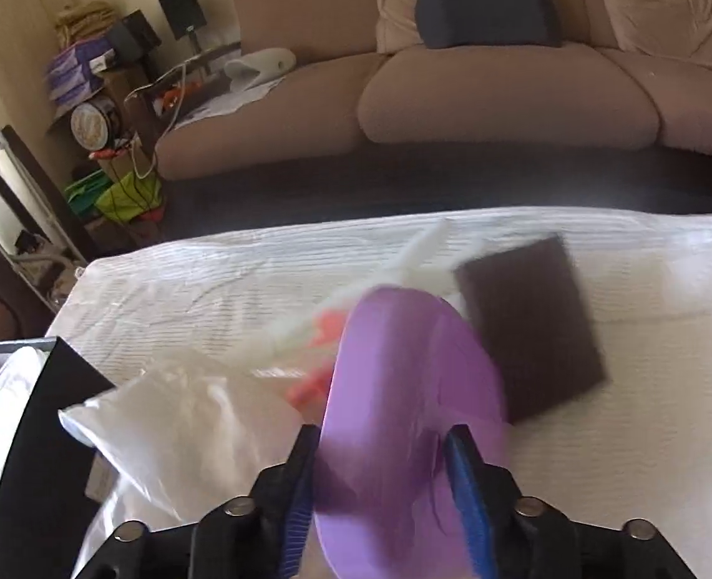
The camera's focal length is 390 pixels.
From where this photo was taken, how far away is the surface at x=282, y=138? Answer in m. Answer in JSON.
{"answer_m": 0.812}
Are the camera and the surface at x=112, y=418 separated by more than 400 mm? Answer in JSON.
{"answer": false}
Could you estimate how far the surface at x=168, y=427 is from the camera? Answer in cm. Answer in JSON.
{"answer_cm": 15.9}
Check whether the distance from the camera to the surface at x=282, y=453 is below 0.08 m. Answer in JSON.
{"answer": false}
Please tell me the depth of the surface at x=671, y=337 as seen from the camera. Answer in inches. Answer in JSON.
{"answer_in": 7.8}
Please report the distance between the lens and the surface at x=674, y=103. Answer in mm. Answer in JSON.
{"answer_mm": 529}
